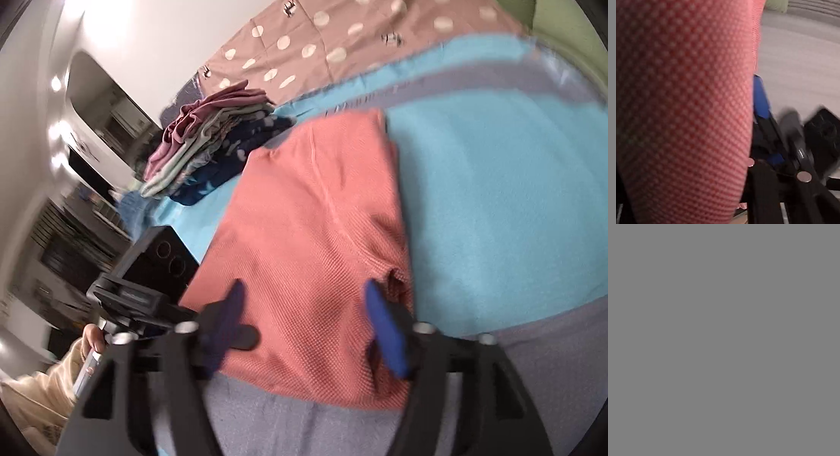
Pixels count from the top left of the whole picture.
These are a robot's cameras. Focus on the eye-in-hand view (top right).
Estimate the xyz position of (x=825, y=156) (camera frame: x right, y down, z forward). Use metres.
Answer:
(0.119, 0.058, 0.202)

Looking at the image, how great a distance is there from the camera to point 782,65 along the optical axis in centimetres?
117.4

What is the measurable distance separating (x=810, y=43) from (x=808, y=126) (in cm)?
104.0

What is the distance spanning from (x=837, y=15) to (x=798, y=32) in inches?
12.17

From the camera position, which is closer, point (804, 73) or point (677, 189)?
point (677, 189)

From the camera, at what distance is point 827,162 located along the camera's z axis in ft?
0.65

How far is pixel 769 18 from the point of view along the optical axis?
3.556 ft

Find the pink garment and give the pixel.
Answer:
(680, 70)

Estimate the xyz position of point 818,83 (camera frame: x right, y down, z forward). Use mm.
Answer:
(618, -170, 1156)

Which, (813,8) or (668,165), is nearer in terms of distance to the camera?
(668,165)

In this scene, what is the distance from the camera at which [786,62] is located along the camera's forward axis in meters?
1.16

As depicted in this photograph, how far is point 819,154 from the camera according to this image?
0.21 meters

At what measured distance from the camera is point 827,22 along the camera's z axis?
99.5 cm

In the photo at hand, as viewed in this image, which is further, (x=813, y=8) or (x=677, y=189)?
(x=813, y=8)

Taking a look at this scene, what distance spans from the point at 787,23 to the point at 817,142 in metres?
1.07

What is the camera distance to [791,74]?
1.18 metres

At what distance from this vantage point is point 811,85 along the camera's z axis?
46.19 inches

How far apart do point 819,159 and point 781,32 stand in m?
1.08
